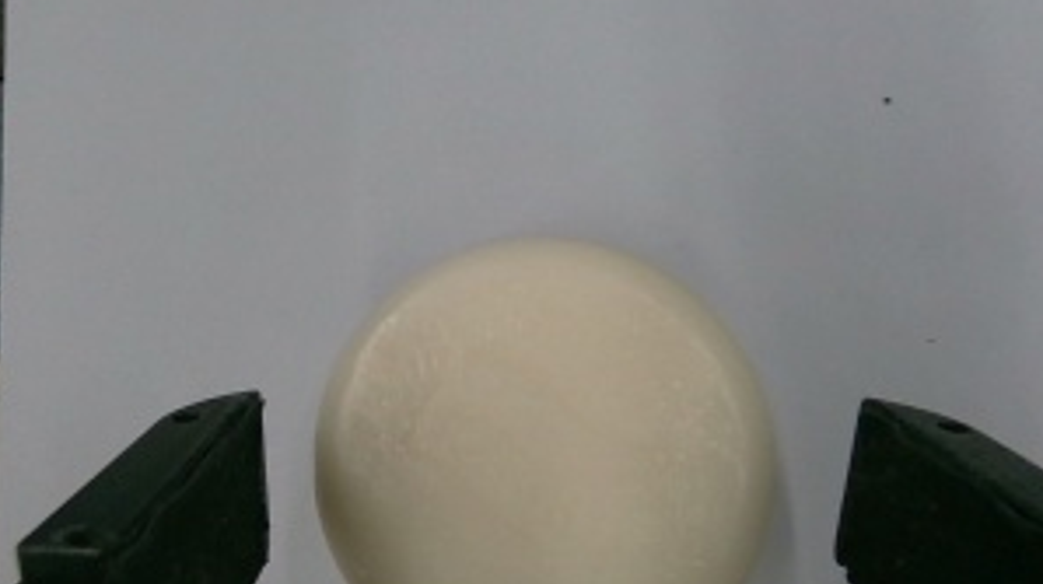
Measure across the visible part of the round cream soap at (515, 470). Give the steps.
Real size: about 6.2 cm
Opposite edges: (316, 470), (775, 470)
Apparent size = 775 - 316 = 459 px
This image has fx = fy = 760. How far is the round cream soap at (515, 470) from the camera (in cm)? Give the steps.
Distance = focal length * real size / apparent size = 760 * 6.2 / 459 = 10.3 cm
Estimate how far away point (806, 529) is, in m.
0.131
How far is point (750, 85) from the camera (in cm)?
14.4
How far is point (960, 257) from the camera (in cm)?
13.7
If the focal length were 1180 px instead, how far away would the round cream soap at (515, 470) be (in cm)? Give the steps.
Distance = focal length * real size / apparent size = 1180 * 6.2 / 459 = 15.9 cm
